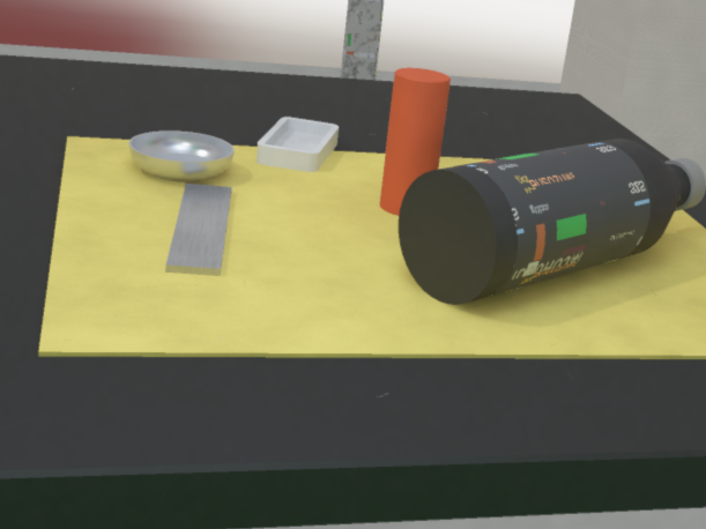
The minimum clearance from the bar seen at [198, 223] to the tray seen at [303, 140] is 6.2 cm.
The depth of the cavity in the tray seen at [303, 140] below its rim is 0.8 cm.
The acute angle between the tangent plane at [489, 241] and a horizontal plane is 89 deg.
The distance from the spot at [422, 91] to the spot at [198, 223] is 14.2 cm.
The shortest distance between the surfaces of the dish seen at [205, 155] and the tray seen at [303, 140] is 2.4 cm.
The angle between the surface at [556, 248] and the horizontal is 86 deg.
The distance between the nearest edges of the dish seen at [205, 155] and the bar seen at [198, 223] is 0.5 cm.
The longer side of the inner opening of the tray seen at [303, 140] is 6.6 cm.
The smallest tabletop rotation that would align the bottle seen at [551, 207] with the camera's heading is 47 deg.
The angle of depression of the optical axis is 22 deg.
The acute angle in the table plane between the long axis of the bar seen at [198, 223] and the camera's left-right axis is 87 deg.
